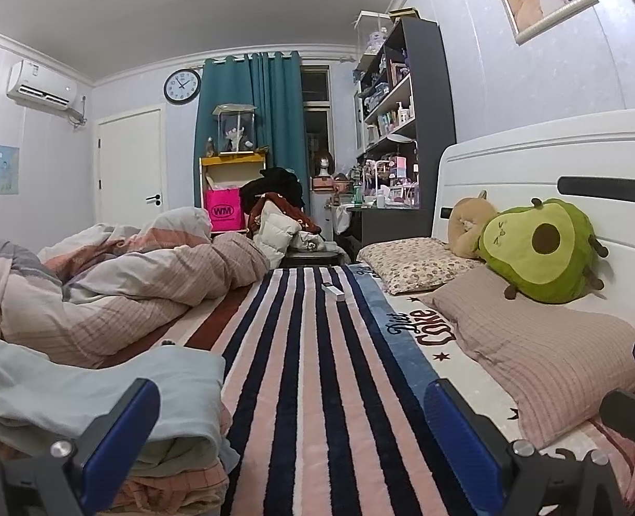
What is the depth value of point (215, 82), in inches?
112.6 inches

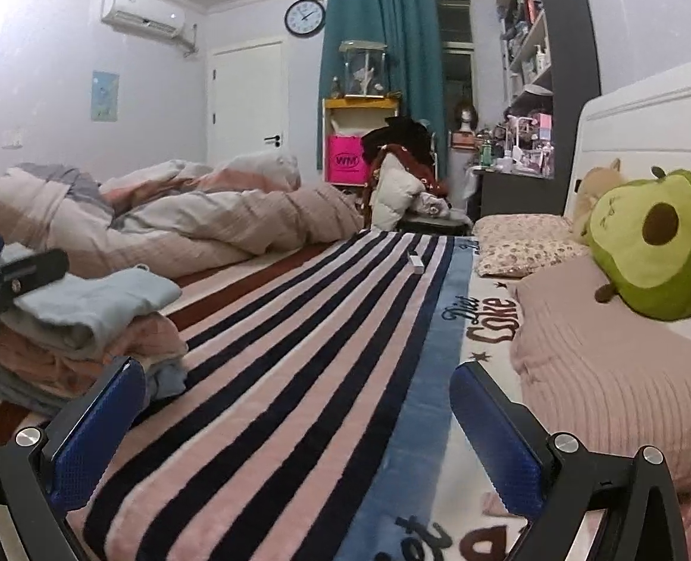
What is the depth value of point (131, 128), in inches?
101.5 inches

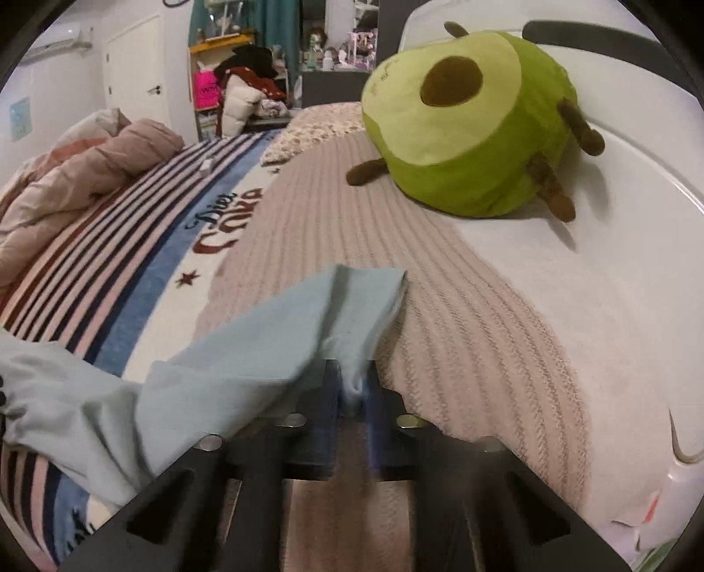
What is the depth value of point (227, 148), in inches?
33.0 inches

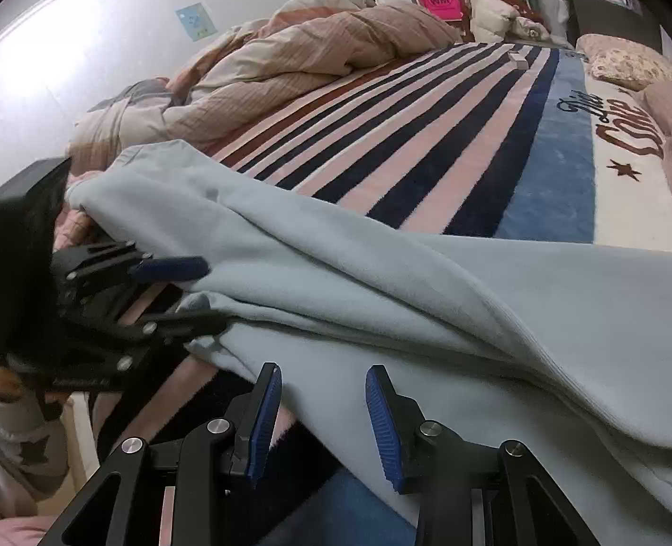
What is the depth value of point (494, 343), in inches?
4.0 inches

